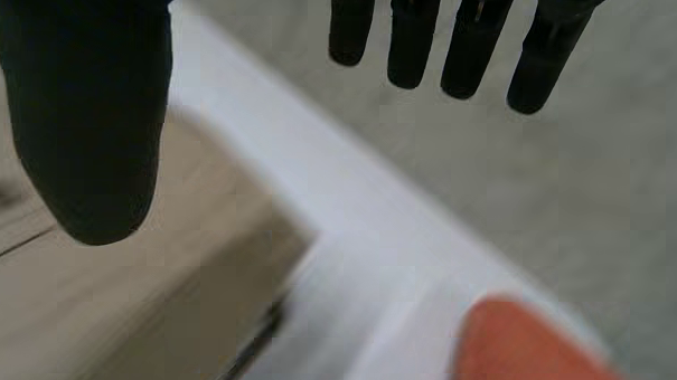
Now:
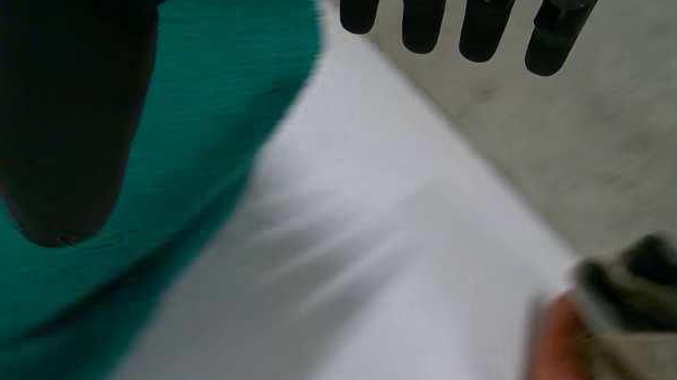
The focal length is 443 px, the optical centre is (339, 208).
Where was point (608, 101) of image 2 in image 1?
[495, 98]
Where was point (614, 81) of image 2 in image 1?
[498, 77]
